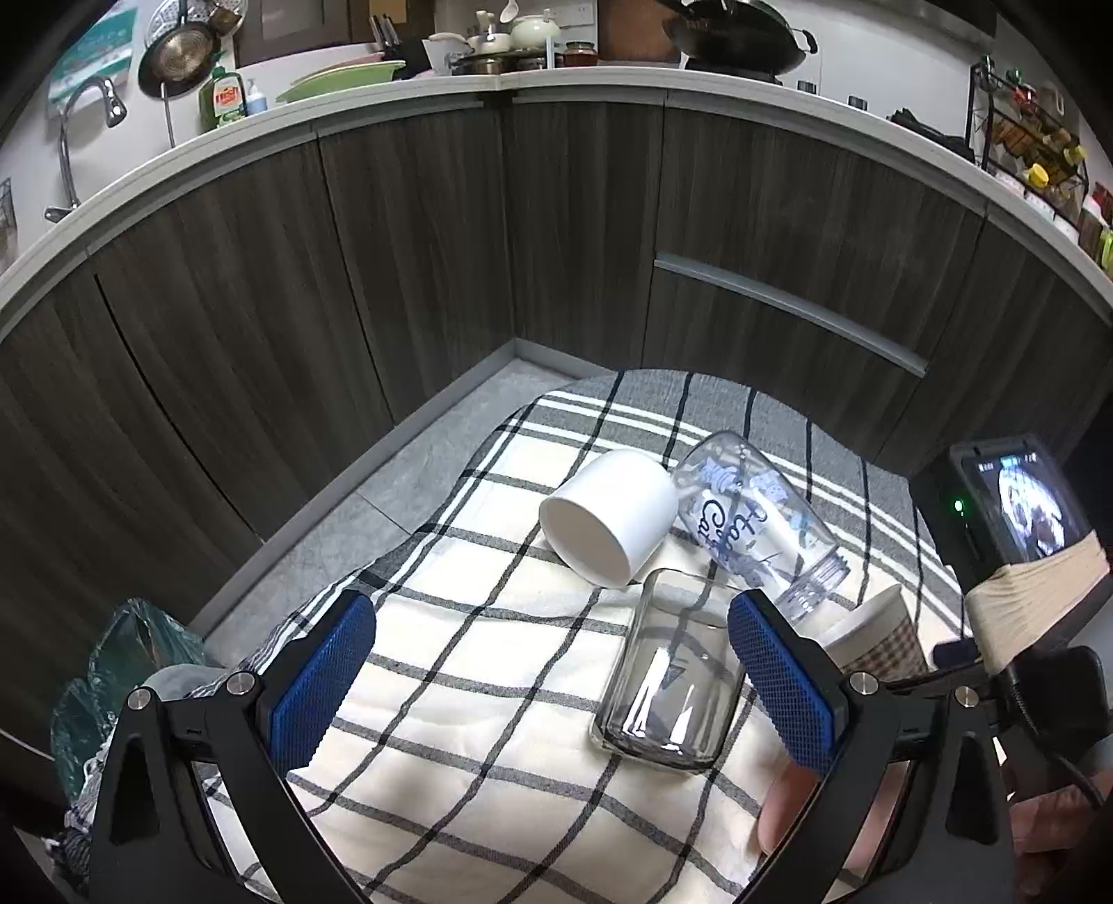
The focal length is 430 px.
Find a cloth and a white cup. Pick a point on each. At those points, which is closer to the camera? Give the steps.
Cloth: at (458, 777), depth ≈ 18.3 cm
White cup: at (612, 513), depth ≈ 22.0 cm
Compare the depths: 18.3 < 22.0
Closer to the camera: cloth
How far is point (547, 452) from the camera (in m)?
0.337
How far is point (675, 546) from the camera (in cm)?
27.2
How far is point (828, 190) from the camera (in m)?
0.478
